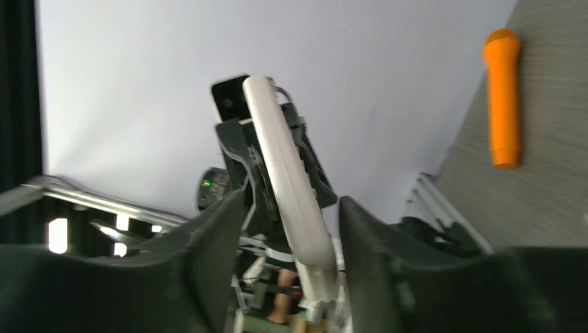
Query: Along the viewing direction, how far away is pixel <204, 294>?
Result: 92 millimeters.
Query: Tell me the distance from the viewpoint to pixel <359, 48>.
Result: 630 millimeters.
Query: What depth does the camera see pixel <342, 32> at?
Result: 622 millimeters.
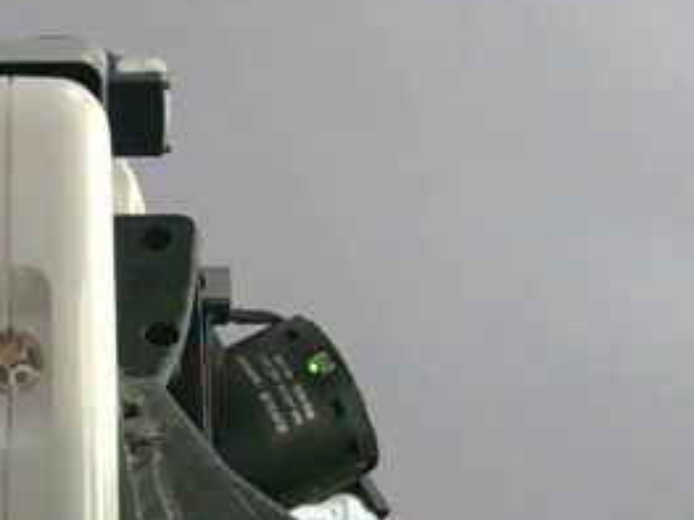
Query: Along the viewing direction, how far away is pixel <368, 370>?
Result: 860 millimeters.
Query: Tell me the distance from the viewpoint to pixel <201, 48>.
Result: 841 millimeters.
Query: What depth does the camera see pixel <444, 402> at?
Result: 872 millimeters.
